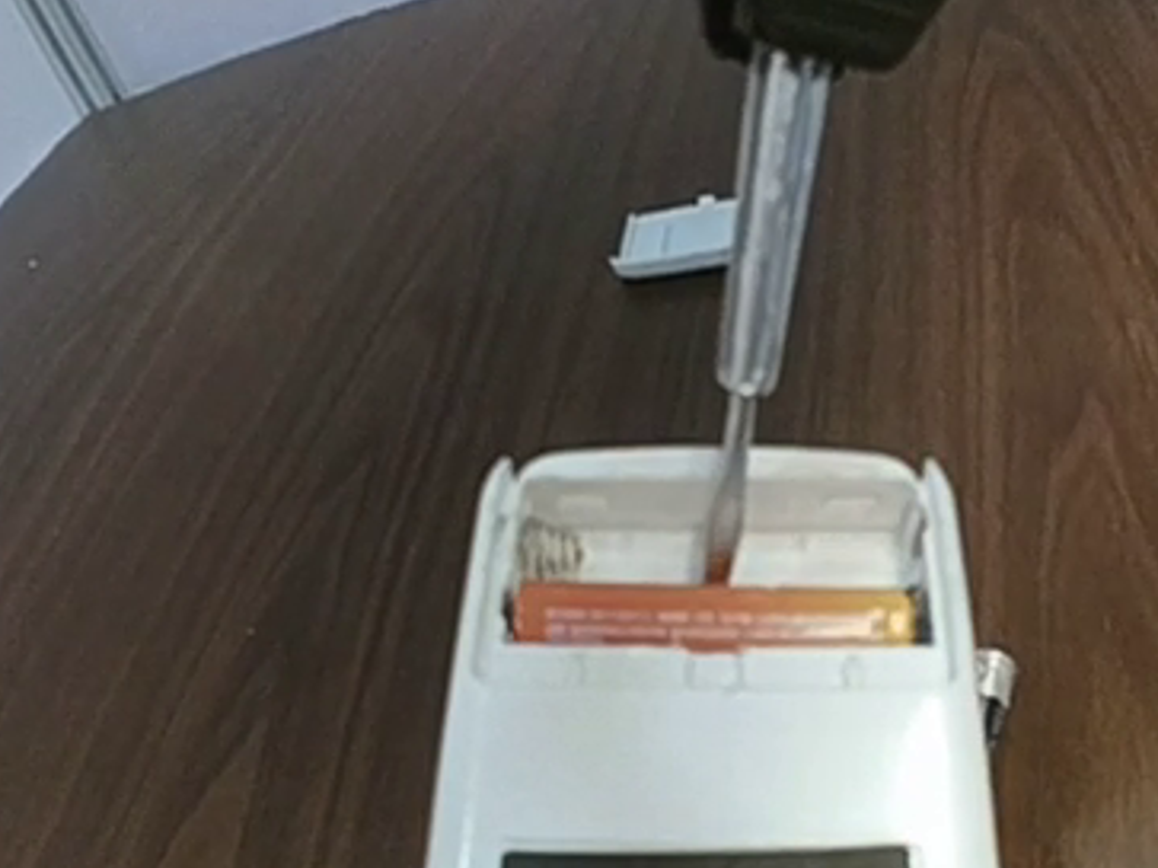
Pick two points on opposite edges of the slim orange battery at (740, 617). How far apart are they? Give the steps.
Real span ≈ 4.2 cm
Edges: (514, 613), (913, 621)
Apparent span = √((913 - 514)² + (621 - 613)²) = 399 px
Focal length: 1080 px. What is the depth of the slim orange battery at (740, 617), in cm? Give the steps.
Distance from the camera = focal length · real span / apparent span = 1080 · 4.2 / 399 = 11.4 cm
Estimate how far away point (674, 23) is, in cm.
44.0
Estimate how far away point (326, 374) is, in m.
0.321
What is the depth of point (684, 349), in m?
0.280
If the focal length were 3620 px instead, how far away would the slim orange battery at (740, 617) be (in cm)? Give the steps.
Distance from the camera = focal length · real span / apparent span = 3620 · 4.2 / 399 = 38.1 cm
